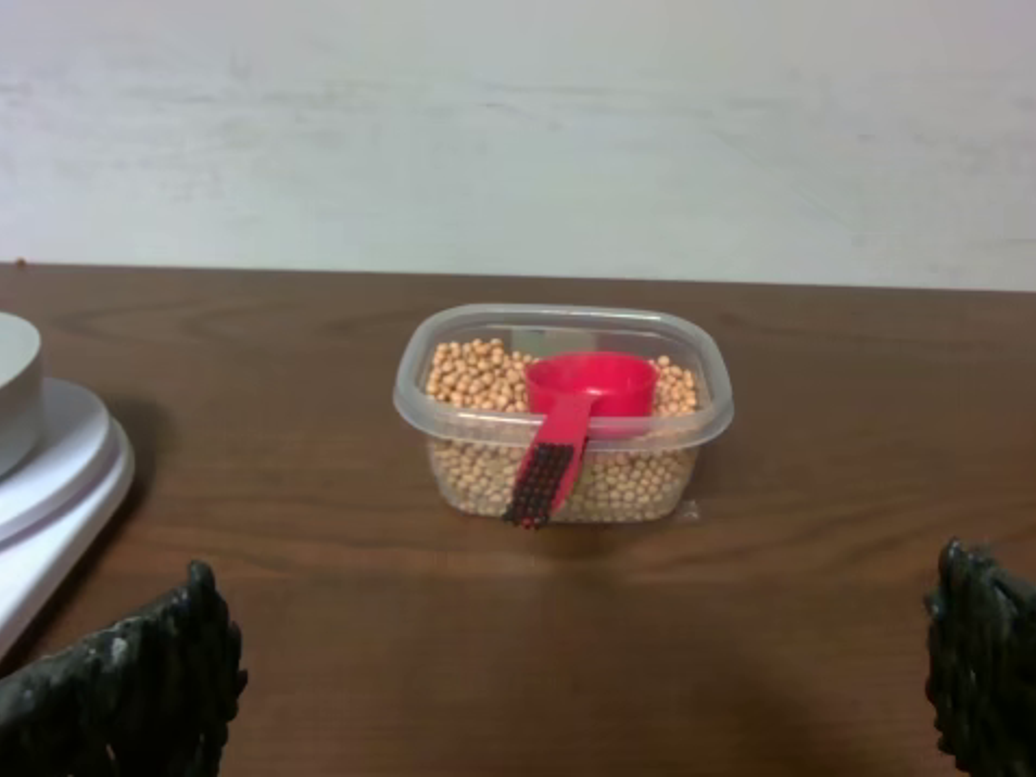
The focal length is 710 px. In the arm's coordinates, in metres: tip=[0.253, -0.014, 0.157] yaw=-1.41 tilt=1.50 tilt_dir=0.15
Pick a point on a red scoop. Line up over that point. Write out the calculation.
Red scoop: at (620, 393)
Where the gripper would land: below the picture
Gap right in the picture ≈ 0.027 m
Gap up in the picture ≈ 0.223 m
Picture right, in the arm's axes = (cos(yaw), sin(yaw)) = (cos(-1.41), sin(-1.41)) = (0.160, -0.987)
Picture up, in the arm's axes = (-sin(yaw), cos(yaw)) = (0.987, 0.160)
Move = gap right · picture right + gap up · picture up = 0.027 · (0.160, -0.987) + 0.223 · (0.987, 0.160) = (0.224, 0.009) m
New position = tip + move = (0.253, -0.014) + (0.224, 0.009) = (0.477, -0.005) m
Distance to move = √(0.224² + 0.009²) = 0.224 m
Lined up already (within 0.02 m)? 0.224 ≥ 0.02, so no
